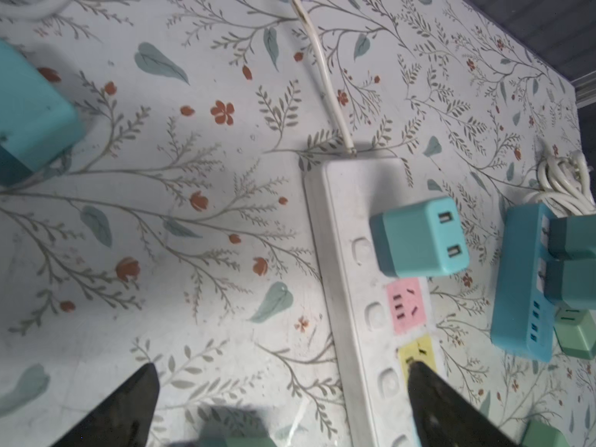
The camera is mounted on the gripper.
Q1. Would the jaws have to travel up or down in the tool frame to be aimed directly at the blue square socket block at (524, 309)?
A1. down

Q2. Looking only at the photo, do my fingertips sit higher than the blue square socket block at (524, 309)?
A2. no

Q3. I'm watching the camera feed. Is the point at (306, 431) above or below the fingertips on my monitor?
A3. below

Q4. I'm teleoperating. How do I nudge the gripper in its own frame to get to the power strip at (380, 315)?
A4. right 2.6 in, then down 1.5 in, then forward 2.7 in

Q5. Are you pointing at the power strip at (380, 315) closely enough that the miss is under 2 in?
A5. no

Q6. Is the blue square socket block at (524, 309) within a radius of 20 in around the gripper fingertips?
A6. yes

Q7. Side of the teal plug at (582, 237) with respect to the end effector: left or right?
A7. right

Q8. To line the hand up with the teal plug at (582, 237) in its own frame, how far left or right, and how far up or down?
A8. right 12.2 in, then down 1.4 in

